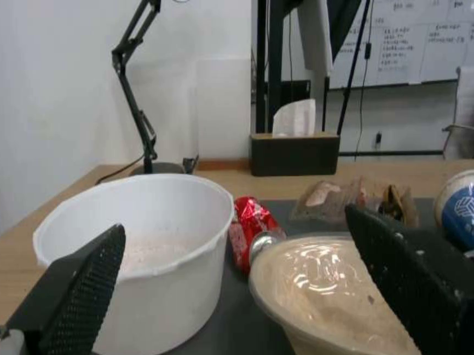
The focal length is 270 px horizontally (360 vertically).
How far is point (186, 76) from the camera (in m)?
0.78
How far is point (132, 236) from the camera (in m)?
0.42
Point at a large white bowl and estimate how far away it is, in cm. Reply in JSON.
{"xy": [175, 216], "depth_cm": 43.6}
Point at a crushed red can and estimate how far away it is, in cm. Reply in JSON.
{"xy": [254, 219], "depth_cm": 44.1}
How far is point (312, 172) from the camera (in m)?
0.72
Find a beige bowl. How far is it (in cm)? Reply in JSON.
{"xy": [310, 282], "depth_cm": 28.9}
